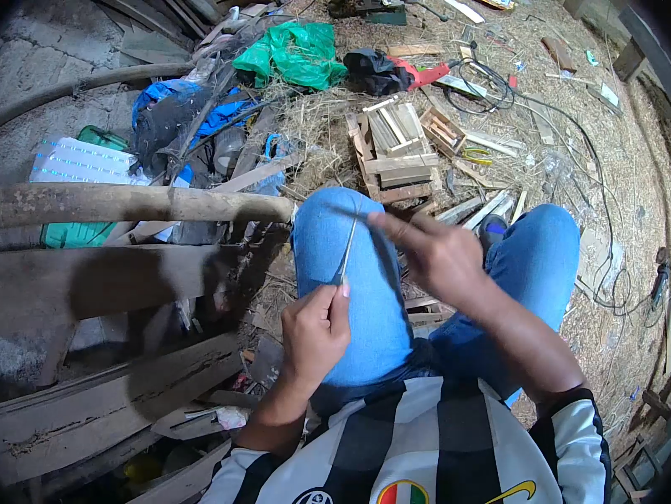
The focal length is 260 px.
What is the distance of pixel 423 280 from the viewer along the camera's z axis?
282 millimetres

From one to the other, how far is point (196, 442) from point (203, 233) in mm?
1024

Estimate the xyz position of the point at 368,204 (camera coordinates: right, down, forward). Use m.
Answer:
(0.043, -0.062, 0.334)

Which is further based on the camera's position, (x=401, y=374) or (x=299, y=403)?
(x=401, y=374)

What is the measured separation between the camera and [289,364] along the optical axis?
11.40 inches

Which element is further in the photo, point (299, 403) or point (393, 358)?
point (393, 358)

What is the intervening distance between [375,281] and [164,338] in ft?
2.722

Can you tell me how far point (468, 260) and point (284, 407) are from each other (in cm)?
29.4

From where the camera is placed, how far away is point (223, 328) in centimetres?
87.2

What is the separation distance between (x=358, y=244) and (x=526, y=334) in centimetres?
24.3

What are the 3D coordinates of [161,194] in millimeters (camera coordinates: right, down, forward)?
(-370, -126, 454)

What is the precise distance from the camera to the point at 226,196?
23.86 inches

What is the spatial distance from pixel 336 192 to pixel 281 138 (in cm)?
53.3

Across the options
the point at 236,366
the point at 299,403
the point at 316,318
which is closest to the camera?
the point at 316,318

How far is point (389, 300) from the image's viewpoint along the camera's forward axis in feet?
1.163

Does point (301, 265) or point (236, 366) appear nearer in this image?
point (301, 265)

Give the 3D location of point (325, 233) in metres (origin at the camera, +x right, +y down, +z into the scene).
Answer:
(-0.012, -0.023, 0.321)

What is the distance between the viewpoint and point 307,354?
27.1cm

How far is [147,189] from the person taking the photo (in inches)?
17.33

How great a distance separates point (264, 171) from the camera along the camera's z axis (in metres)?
0.742

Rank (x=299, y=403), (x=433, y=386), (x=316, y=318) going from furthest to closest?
(x=433, y=386), (x=299, y=403), (x=316, y=318)

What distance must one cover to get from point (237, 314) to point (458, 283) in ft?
2.798

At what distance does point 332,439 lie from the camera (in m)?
0.269
